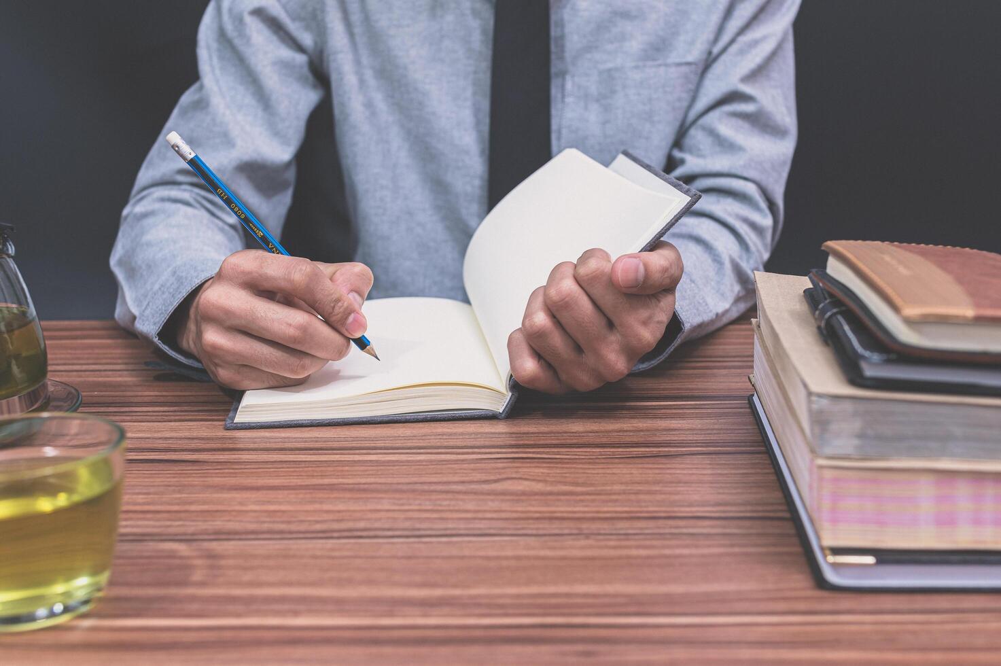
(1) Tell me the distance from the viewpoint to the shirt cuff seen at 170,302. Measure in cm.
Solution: 64.3 centimeters
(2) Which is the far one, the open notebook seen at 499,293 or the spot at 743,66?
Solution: the spot at 743,66
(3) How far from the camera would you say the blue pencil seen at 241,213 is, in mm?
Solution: 626 millimeters
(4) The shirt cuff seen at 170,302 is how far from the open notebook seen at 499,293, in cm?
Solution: 18.8 centimeters
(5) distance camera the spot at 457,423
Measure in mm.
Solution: 569 millimeters
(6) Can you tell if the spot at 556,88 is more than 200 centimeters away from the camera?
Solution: no
